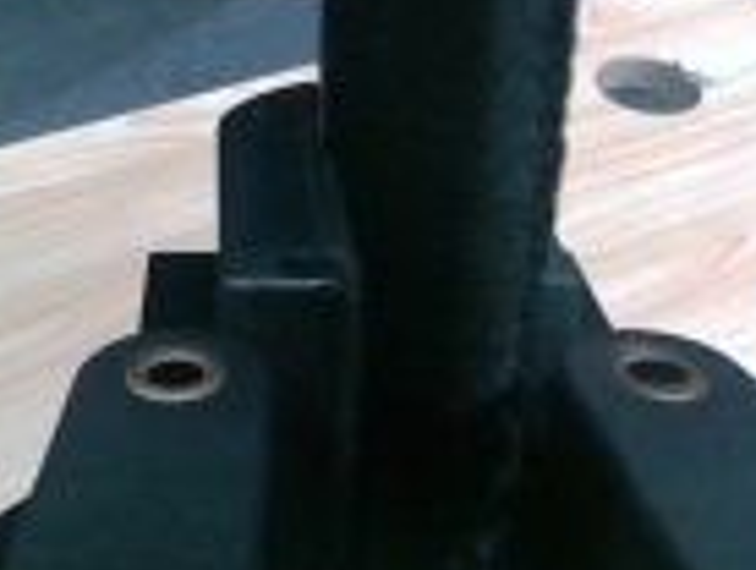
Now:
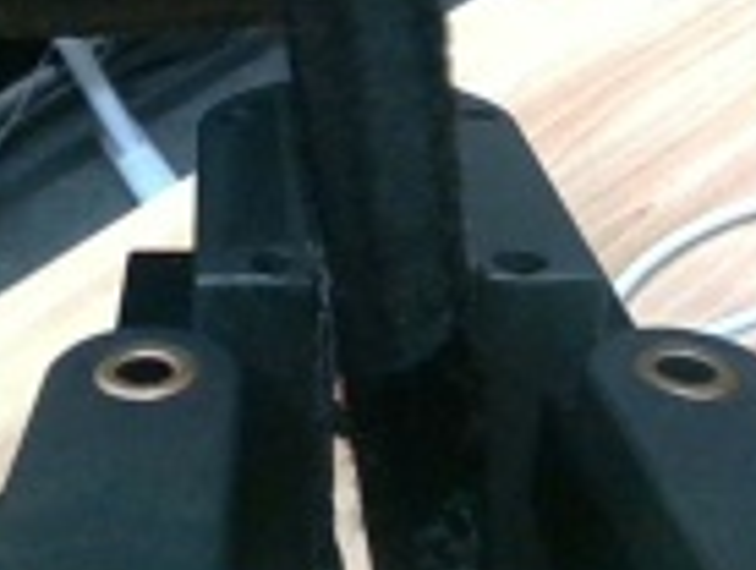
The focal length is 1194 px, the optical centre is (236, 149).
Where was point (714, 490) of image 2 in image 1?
on the gripper
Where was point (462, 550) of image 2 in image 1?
on the gripper
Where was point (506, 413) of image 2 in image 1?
on the gripper
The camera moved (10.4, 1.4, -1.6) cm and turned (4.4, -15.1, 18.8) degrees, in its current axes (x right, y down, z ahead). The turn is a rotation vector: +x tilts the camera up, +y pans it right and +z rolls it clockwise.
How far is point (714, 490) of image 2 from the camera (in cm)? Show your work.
Match in image 1: it moves with the camera, so can't triangulate
Depth ≈ 6.3 cm
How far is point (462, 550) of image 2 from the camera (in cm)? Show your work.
Match in image 1: it moves with the camera, so can't triangulate
Depth ≈ 7.7 cm
